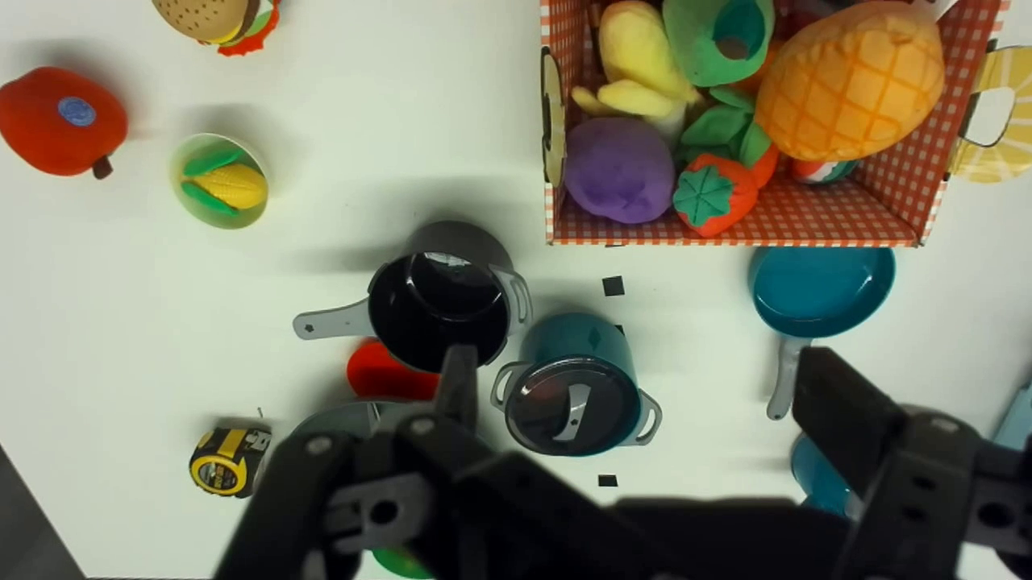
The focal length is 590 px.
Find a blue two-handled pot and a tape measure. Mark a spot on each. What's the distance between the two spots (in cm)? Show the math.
Blue two-handled pot: pixel (578, 409), depth ≈ 49.5 cm
Tape measure: pixel (230, 448), depth ≈ 61.6 cm
Gap in the image plane ≈ 35.5 cm
Depth gap = 61.6 - 49.5 = 12.1 cm
Total distance = √(gap in the image plane² + depth gap²) = √(35.5² + 12.1²) = 37.5 cm
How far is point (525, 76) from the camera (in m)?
0.460
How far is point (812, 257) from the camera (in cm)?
51.6
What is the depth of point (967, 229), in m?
0.498
